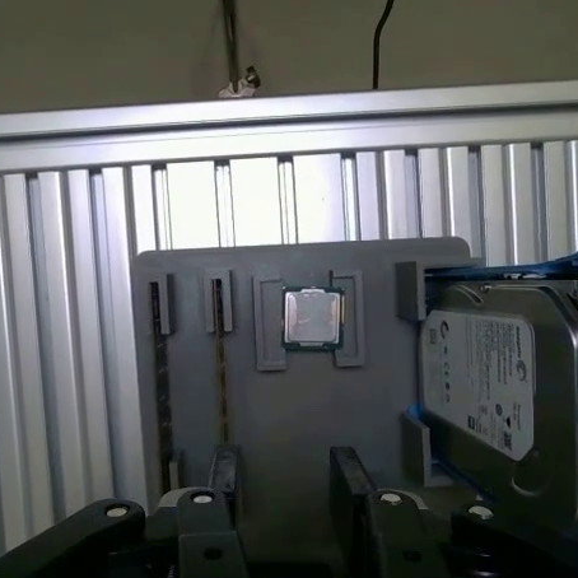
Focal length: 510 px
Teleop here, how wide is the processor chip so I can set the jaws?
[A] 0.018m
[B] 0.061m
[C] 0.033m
[C] 0.033m
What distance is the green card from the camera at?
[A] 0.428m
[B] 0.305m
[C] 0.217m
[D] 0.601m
[B] 0.305m
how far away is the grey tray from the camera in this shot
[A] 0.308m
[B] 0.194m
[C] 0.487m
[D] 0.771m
[A] 0.308m
